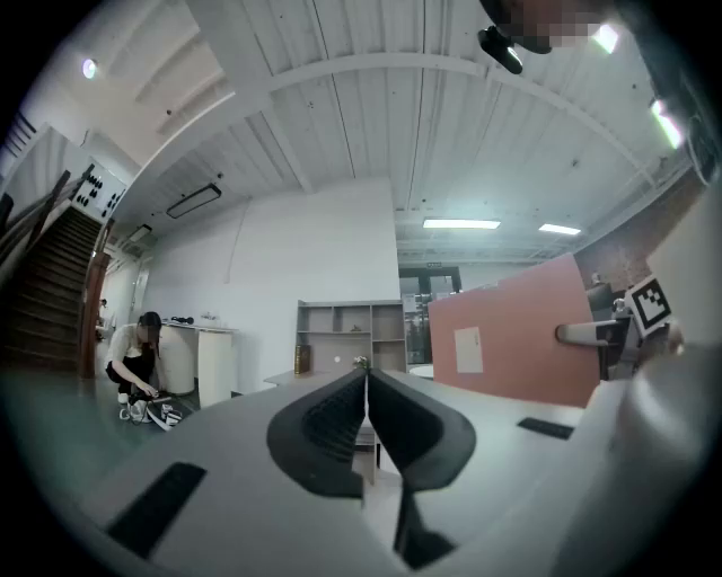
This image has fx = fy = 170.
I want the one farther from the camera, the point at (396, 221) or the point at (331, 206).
point at (396, 221)
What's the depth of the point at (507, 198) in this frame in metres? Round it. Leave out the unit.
2.0
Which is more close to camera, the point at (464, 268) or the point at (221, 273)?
point at (221, 273)
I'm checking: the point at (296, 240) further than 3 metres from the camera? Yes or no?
No.
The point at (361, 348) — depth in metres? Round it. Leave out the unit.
1.4
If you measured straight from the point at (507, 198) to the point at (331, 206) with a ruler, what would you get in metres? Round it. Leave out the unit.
2.6
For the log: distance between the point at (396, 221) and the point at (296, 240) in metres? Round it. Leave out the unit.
1.5
